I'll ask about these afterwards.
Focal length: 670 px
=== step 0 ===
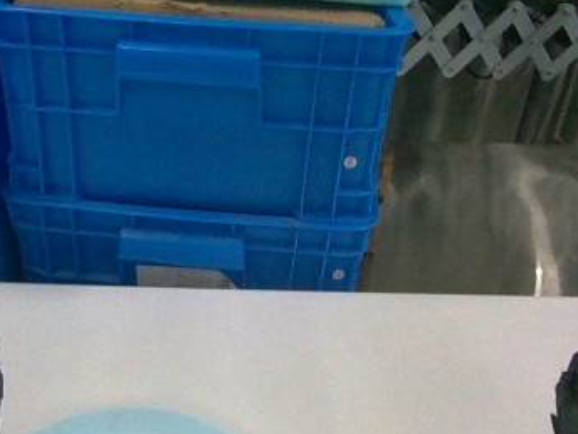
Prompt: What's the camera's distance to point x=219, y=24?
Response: 0.473 meters.

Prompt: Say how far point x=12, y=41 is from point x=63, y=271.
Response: 0.203 meters.

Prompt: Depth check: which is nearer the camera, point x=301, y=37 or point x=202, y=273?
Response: Point x=301, y=37.

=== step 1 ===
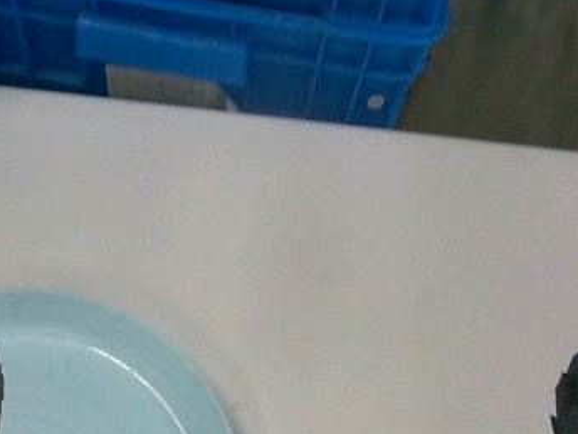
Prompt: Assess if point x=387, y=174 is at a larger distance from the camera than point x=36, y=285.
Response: Yep.

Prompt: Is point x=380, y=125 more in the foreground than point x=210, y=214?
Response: Nope.

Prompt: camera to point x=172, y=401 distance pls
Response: 0.268 meters.

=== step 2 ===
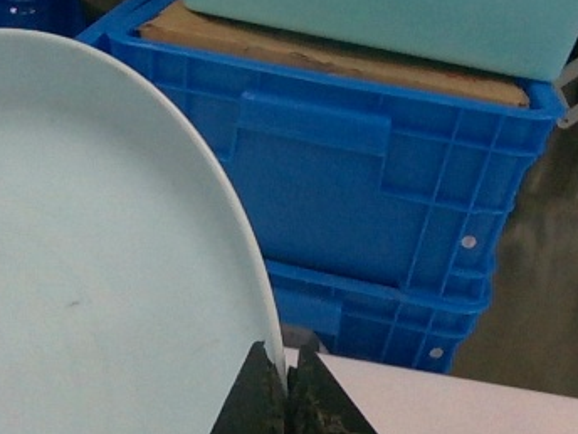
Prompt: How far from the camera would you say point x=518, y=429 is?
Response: 0.497 meters.

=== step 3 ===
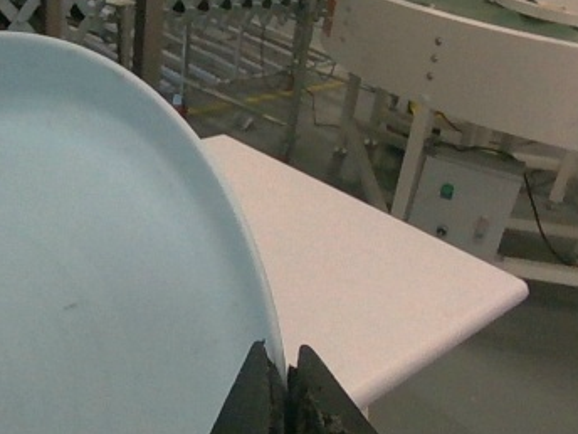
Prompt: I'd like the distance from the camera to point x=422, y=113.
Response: 1.837 meters.

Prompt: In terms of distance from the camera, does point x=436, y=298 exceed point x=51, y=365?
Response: Yep.

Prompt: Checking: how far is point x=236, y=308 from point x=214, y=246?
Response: 0.017 meters.

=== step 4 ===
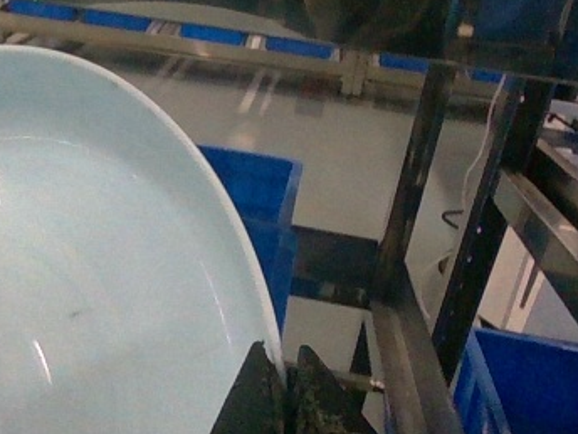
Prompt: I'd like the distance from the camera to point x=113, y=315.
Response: 0.133 meters.

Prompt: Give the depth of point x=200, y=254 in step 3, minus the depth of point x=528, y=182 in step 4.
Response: -0.754 meters.

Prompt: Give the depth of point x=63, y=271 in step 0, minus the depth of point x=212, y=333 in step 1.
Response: 0.277 meters.

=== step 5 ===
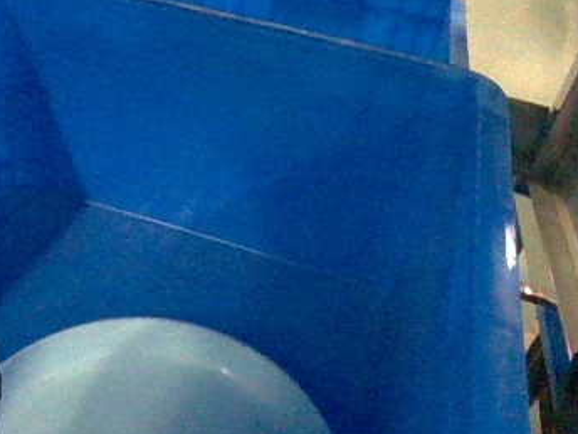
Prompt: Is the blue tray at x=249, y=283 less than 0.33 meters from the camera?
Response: Nope.

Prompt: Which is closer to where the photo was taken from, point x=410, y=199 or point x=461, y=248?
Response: Point x=461, y=248.

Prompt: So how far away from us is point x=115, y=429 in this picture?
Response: 0.338 meters.

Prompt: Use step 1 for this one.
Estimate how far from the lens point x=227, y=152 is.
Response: 0.375 meters.

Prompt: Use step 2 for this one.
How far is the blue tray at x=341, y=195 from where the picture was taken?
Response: 0.502 meters.

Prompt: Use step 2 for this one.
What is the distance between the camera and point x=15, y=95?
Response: 0.150 meters.

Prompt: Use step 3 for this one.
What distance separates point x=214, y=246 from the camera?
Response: 0.127 meters.

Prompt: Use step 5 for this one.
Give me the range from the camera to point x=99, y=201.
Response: 0.494 meters.

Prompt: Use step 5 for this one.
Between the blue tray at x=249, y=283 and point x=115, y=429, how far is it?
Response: 0.149 meters.

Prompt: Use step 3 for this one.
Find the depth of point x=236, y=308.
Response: 0.114 meters.

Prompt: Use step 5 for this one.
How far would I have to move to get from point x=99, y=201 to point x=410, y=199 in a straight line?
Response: 0.225 meters.

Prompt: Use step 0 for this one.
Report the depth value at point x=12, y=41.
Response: 0.472 meters.

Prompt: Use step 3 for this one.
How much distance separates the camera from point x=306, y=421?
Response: 0.084 meters.

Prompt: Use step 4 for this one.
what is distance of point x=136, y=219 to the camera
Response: 0.135 meters.

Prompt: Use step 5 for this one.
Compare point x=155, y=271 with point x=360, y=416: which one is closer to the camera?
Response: Point x=360, y=416.

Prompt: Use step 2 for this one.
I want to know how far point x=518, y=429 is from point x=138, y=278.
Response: 0.435 meters.

